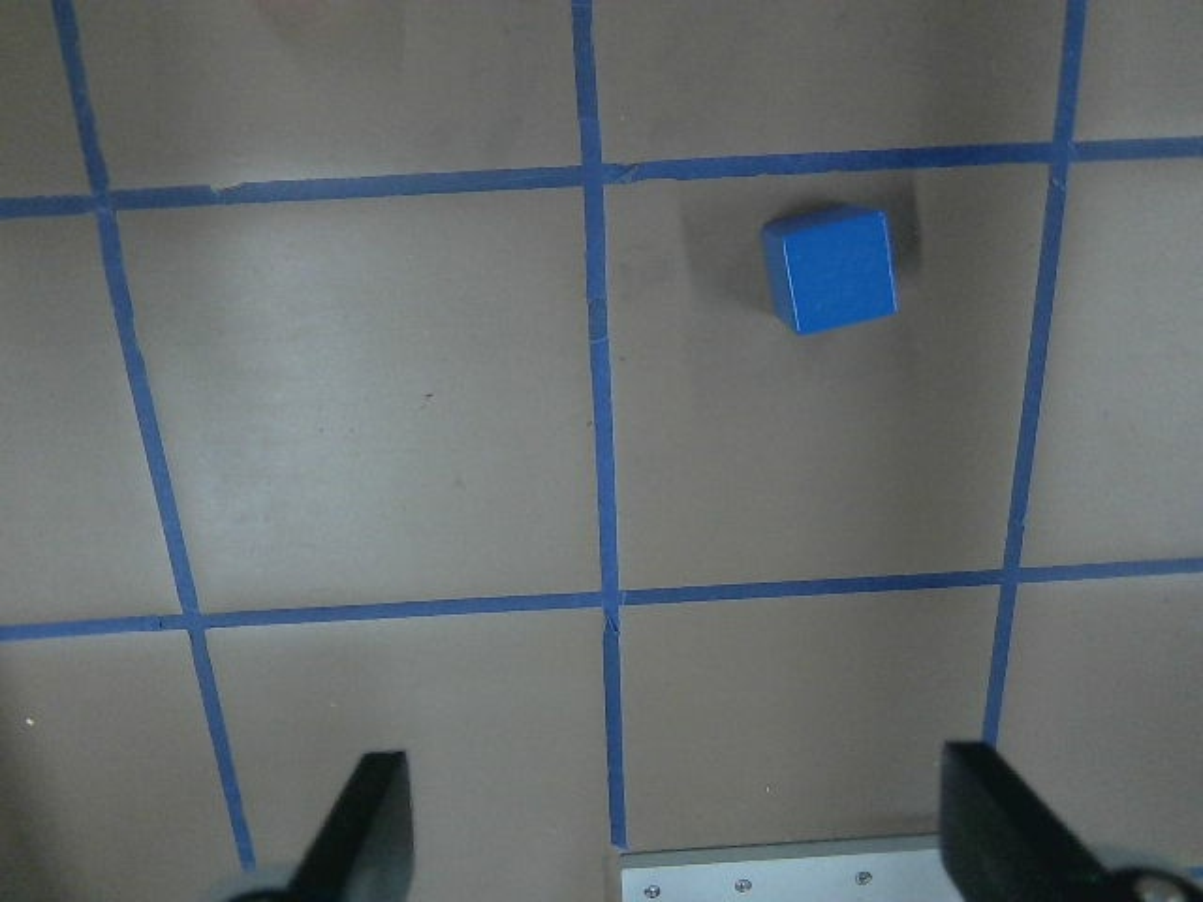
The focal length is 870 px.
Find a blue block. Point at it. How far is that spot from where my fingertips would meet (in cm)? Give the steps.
Where the fingertips would meet: at (669, 765), depth ≈ 16.0 cm
Blue block: at (829, 258), depth ≈ 40.5 cm
Ahead = object depth − fingertip depth = 40.5 − 16.0 = 24.5 cm
Right of the fingertips ≈ 9.2 cm
Down from the fingertips ≈ -14.7 cm
Total distance = √(ahead² + right² + down²) = √(24.5² + 9.2² + (-14.7)²) = 30.0 cm
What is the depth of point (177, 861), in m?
0.57
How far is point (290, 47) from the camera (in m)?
0.41
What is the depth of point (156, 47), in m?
0.41
